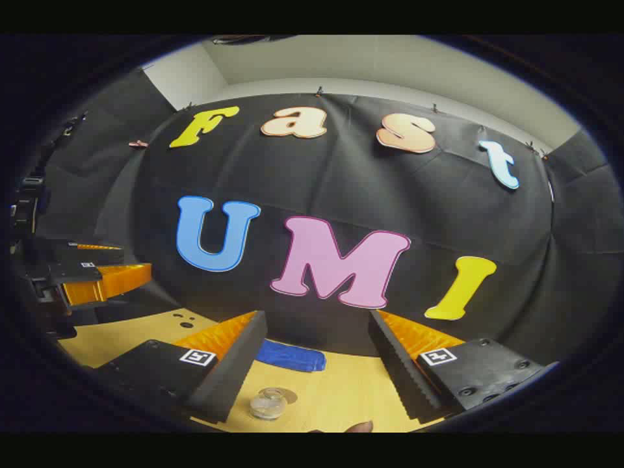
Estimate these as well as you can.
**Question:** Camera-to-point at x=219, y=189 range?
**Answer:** 602 millimeters

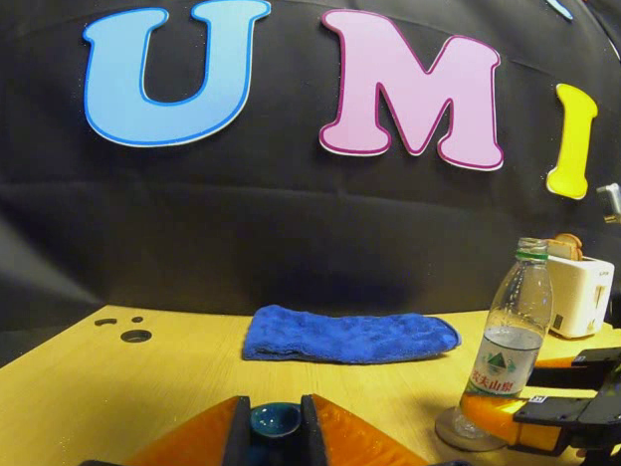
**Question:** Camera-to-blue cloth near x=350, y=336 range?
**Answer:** 518 millimeters

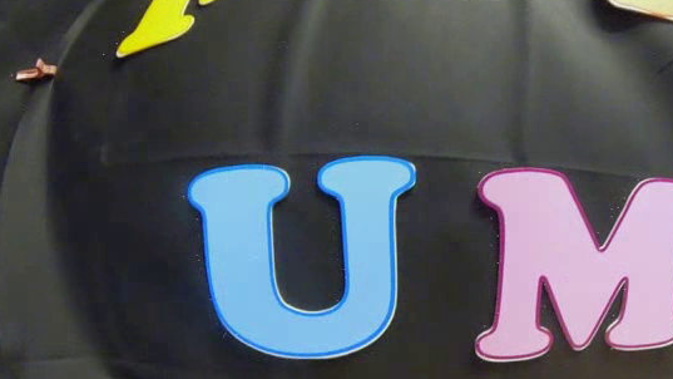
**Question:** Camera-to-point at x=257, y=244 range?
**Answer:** 573 millimeters

